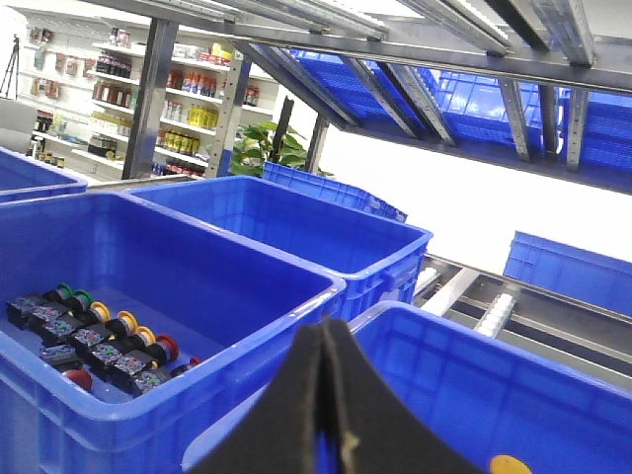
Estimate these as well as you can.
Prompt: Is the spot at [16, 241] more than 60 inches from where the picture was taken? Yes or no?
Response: No.

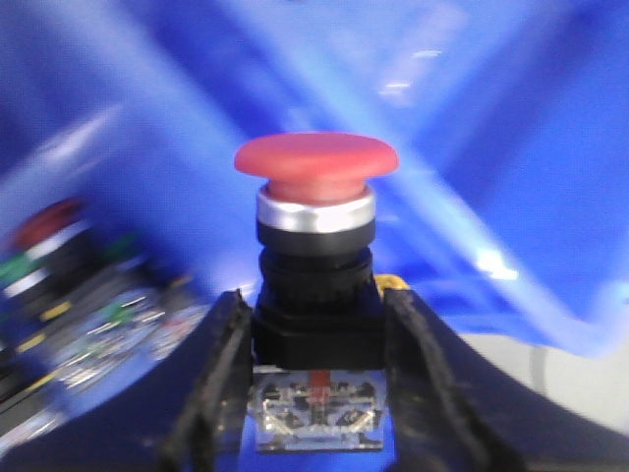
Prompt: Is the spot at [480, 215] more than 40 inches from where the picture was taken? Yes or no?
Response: No.

